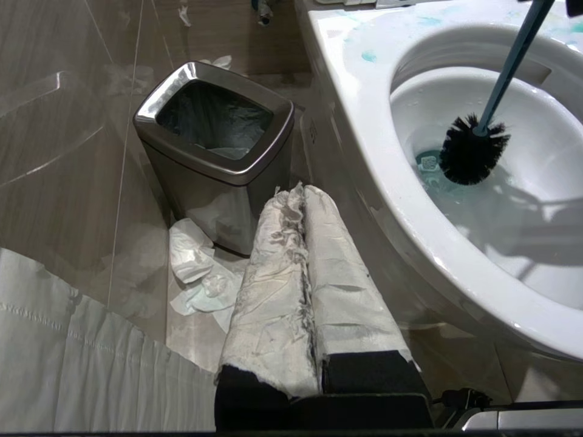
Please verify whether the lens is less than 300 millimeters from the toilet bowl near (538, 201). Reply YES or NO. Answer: NO
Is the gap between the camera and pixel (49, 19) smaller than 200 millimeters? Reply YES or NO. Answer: NO
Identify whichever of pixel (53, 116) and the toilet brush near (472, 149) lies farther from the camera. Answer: toilet brush near (472, 149)
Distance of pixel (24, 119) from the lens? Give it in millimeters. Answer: 356
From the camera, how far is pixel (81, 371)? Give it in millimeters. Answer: 211
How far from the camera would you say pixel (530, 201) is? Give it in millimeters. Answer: 585
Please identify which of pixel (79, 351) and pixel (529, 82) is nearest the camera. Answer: pixel (79, 351)
